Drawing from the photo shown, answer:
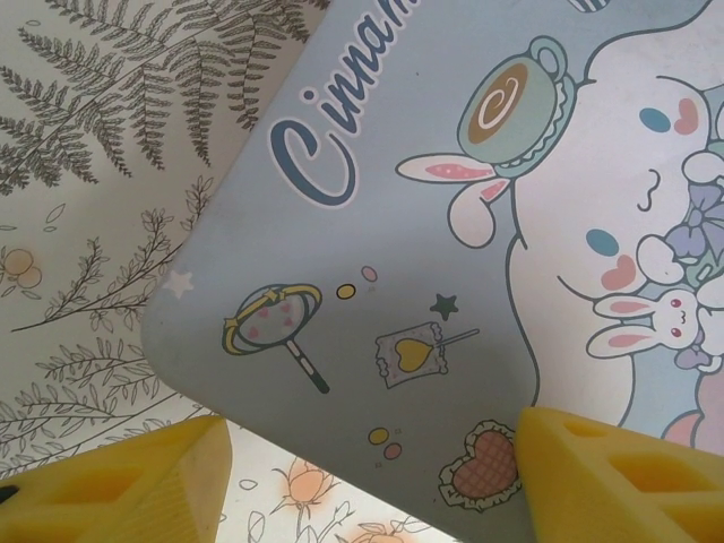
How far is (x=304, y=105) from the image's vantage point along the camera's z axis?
0.105m

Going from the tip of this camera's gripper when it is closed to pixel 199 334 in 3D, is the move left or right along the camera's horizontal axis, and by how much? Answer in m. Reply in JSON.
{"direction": "left", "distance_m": 0.037}

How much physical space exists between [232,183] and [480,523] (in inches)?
3.62

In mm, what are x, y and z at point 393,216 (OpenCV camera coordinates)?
(6, -13, 105)

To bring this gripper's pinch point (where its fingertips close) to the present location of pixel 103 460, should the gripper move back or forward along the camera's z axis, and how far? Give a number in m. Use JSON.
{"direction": "back", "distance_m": 0.022}

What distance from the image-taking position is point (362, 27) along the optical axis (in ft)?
0.366

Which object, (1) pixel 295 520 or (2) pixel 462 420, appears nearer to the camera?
(2) pixel 462 420

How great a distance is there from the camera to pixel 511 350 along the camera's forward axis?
0.103 m

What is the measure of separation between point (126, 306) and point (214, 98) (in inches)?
3.50

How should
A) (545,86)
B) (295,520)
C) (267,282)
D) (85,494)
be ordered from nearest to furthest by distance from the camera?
(85,494) → (267,282) → (545,86) → (295,520)

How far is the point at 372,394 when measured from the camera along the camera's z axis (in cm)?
9.7

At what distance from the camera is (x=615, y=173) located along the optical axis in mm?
115

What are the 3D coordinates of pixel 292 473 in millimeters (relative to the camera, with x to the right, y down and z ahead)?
(-27, 73, 158)

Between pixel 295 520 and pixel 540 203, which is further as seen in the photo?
pixel 295 520

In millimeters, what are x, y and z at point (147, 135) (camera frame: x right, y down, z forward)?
(-87, -54, 174)

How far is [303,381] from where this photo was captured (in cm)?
9.5

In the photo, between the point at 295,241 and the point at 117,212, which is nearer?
the point at 295,241

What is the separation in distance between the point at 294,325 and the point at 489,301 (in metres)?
0.046

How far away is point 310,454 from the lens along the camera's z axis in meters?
0.093

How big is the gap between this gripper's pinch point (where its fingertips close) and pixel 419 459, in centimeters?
1.2

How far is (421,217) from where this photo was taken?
0.347ft

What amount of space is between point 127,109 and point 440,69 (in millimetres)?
131

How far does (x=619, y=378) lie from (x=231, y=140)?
156 millimetres

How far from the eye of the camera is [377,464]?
9.5 centimetres

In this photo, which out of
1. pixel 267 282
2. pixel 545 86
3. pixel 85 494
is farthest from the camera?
pixel 545 86

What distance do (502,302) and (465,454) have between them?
3.6cm

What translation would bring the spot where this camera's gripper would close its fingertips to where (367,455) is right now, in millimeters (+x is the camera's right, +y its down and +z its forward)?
(-2, 5, 1)
